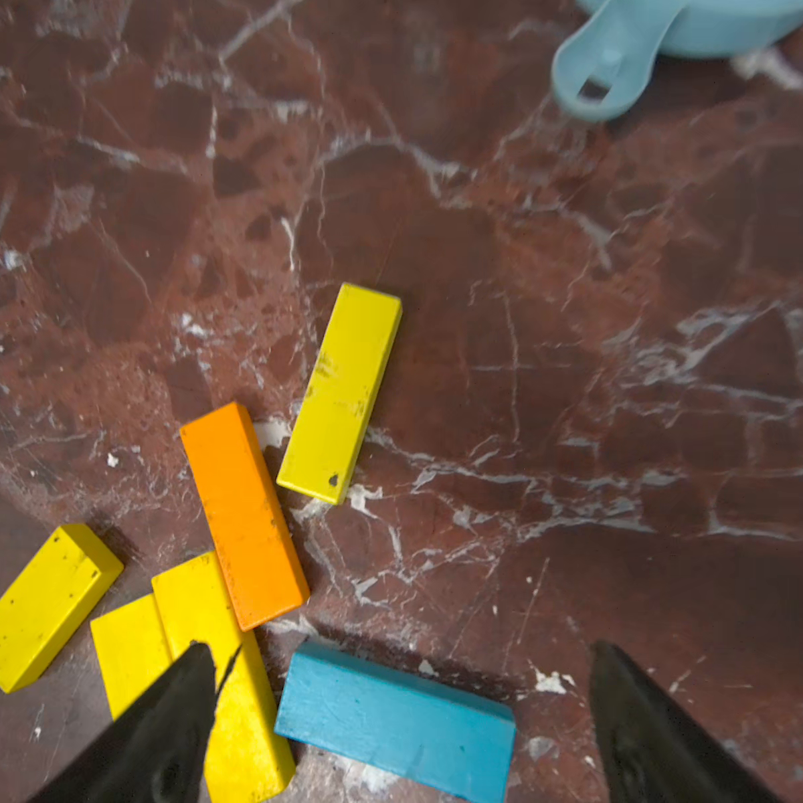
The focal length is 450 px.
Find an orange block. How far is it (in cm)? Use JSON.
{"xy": [245, 515], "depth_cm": 19.5}
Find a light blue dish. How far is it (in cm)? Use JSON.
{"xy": [605, 61], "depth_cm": 18.9}
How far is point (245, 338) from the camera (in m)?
0.224
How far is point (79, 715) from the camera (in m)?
0.200
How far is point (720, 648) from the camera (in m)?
0.181
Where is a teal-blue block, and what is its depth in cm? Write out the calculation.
Location: (398, 717)
Endpoints: (286, 682), (510, 761)
Span in the image = √((510 - 286)² + (761 - 682)²) = 238 px
True span ≈ 9.0 cm
Depth = focal length · true span / span in the image = 450 · 9.0 / 238 = 17.0 cm
